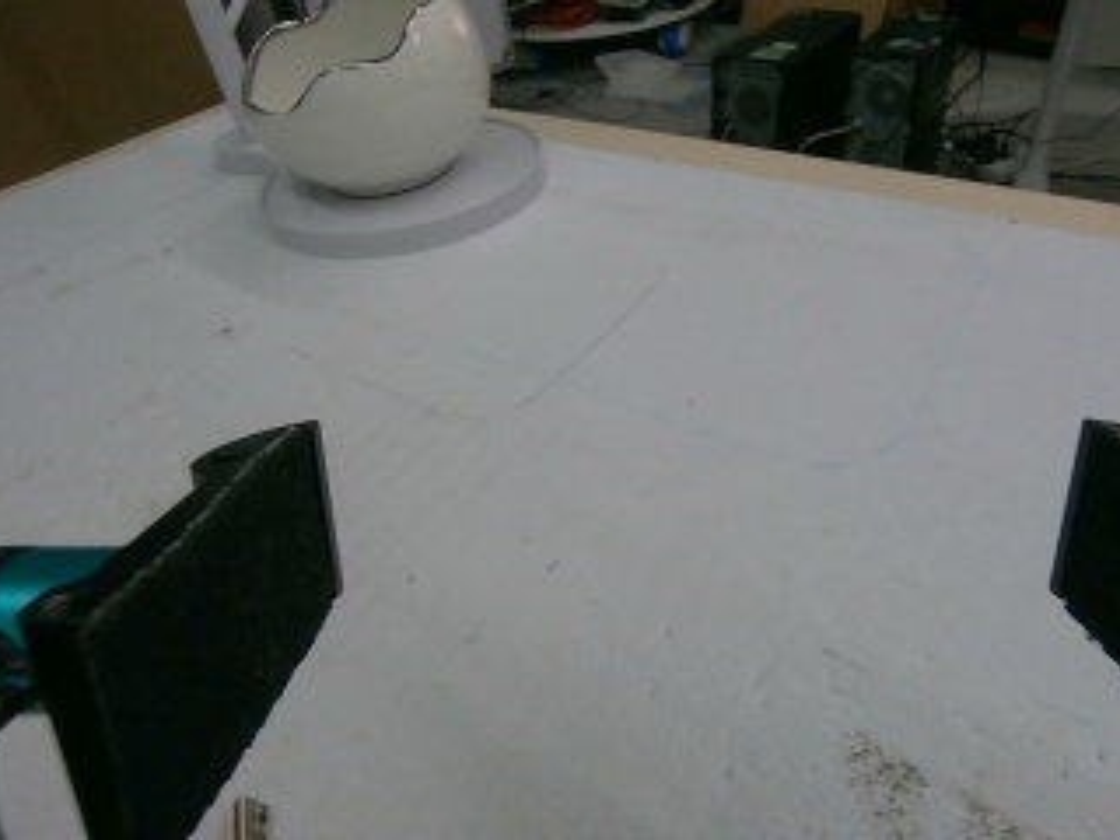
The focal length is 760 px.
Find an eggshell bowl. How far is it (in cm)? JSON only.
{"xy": [369, 78], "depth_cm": 36.2}
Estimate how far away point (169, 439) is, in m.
0.301
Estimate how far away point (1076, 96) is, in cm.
189.0
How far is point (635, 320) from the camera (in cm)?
33.2
